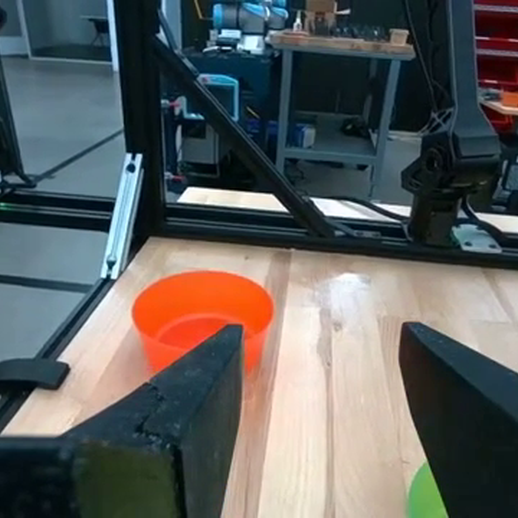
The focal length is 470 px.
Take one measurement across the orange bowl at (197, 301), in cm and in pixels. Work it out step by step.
Real size ≈ 11.2 cm
Edges: (134, 321), (271, 321)
Apparent size = 271 − 134 = 137 px
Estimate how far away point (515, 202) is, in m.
2.54
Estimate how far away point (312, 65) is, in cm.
283.3
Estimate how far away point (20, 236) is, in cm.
236.0
